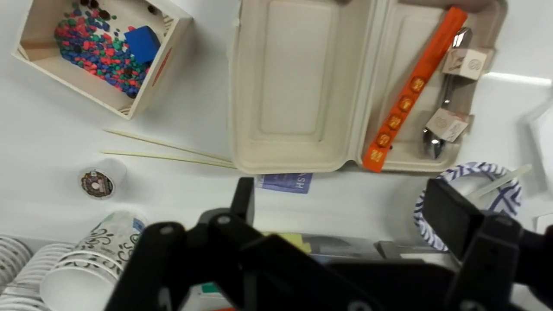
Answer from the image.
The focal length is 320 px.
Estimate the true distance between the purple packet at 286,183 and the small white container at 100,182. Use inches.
9.9 inches.
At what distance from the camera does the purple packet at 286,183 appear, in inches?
18.5 inches.
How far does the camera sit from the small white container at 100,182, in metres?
0.412 metres.
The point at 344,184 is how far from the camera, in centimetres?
47.7 centimetres.
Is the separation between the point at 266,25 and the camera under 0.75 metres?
Yes.
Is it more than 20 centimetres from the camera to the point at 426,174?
Yes.
